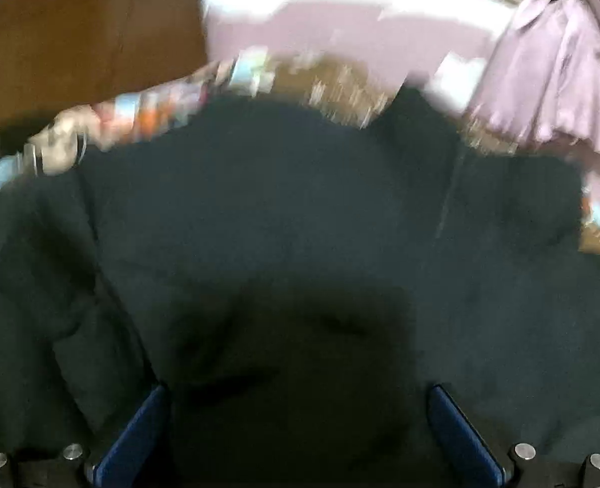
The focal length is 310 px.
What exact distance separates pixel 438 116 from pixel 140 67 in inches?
35.87

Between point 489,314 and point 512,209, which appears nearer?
point 489,314

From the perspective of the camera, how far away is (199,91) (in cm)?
59.1

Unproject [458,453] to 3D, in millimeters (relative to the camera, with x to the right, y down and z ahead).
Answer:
(51, 63, 70)

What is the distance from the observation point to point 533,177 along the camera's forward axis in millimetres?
202

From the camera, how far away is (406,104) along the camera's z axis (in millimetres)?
244

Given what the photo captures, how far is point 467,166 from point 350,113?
326 mm

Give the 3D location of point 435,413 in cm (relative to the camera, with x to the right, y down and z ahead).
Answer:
(4.9, 5.8, 9.0)

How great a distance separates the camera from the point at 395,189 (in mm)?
195

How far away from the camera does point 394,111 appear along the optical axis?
248 mm

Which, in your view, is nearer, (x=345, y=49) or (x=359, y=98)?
(x=359, y=98)

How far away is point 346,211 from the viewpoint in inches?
6.58

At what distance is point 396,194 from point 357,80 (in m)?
0.499

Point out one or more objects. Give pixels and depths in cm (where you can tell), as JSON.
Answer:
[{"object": "wooden headboard", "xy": [53, 44]}, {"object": "large dark teal-black garment", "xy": [304, 230]}, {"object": "patterned bedcover", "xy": [134, 110], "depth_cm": 50.2}]

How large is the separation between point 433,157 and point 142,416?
0.832ft

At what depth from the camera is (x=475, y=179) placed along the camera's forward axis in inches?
8.60

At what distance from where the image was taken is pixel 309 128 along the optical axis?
226mm
